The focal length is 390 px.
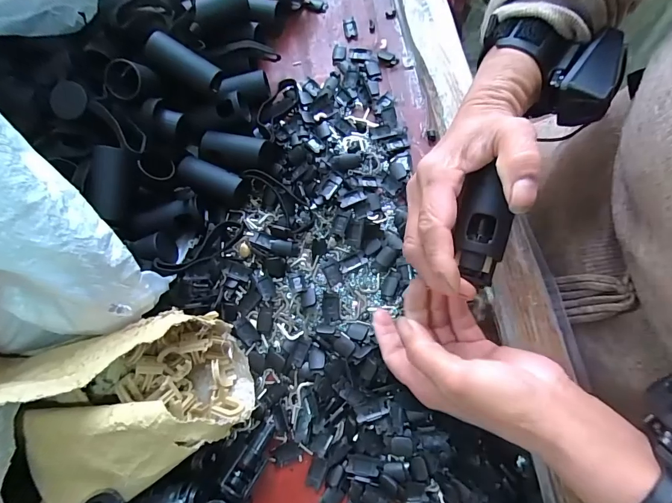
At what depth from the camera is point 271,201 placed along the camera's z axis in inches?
14.27

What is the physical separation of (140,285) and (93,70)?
0.222 meters

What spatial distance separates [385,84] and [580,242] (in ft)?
0.761

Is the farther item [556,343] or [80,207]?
[556,343]

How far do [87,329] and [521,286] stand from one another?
325 millimetres

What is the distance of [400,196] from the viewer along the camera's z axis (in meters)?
0.349

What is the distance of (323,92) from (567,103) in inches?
8.64

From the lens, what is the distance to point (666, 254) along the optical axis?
20.4 cm

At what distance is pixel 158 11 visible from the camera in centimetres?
34.3

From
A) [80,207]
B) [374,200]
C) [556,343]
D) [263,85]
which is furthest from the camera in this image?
[263,85]

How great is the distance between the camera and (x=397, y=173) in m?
0.351

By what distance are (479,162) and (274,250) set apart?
188 mm

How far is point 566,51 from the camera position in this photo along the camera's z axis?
10.44 inches

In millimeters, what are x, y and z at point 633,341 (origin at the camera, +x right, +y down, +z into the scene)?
(217, 66, 281)

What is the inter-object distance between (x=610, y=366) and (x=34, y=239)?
0.400 m

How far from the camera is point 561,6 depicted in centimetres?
25.0

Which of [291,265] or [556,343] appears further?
[291,265]

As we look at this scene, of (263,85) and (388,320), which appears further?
(263,85)

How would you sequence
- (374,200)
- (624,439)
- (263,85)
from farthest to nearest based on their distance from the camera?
(263,85)
(374,200)
(624,439)

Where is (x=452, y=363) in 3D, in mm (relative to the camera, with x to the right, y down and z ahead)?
(65, 62, 214)

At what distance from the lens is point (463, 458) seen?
0.905 feet

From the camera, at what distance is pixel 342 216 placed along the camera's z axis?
1.095 feet

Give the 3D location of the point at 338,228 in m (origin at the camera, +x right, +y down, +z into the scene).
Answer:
(0.002, -0.019, 0.332)
